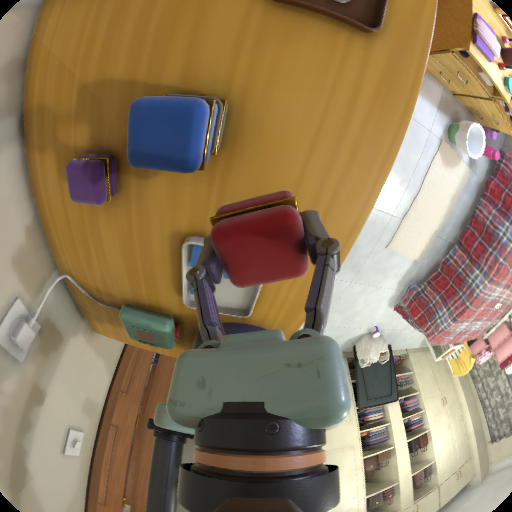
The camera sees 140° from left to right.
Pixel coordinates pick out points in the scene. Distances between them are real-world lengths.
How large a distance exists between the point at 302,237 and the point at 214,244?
0.156ft

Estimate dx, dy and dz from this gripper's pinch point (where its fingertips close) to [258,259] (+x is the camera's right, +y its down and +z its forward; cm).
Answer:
(-0.2, 1.0, -1.4)

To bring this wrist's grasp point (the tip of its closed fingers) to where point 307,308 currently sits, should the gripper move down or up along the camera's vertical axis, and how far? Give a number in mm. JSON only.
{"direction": "down", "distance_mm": 28}

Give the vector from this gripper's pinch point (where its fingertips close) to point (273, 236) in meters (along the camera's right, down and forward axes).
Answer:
(0.005, -0.001, -0.023)

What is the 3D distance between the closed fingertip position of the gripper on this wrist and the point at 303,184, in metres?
0.096

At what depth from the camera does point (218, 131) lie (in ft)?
0.450

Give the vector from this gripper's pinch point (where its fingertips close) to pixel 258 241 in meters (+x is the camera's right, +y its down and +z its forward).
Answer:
(-0.002, 0.001, -0.021)

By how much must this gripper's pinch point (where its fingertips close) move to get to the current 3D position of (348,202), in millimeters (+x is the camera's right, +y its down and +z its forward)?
(93, -47, 70)

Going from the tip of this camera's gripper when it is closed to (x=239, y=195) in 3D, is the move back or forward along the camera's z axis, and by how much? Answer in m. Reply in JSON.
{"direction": "forward", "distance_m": 0.071}

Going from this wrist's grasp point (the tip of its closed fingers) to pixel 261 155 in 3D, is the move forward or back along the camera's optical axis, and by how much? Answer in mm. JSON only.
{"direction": "forward", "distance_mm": 45}

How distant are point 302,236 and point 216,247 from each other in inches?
1.84

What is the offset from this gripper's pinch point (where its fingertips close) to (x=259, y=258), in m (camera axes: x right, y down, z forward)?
(-0.002, 0.010, -0.014)

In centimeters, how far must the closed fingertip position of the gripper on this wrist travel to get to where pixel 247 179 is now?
8.8

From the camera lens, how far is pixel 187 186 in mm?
194

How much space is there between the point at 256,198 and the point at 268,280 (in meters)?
0.050

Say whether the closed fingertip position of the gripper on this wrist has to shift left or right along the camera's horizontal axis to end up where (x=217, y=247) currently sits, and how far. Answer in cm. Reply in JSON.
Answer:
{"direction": "left", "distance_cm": 2.4}

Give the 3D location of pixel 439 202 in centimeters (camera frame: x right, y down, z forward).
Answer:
(127.4, -37.1, 103.0)

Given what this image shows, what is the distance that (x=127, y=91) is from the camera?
0.418 feet

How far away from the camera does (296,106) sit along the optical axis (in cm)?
14.5

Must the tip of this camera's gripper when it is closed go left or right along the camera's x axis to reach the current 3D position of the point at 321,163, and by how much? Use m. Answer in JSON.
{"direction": "right", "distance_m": 0.058}
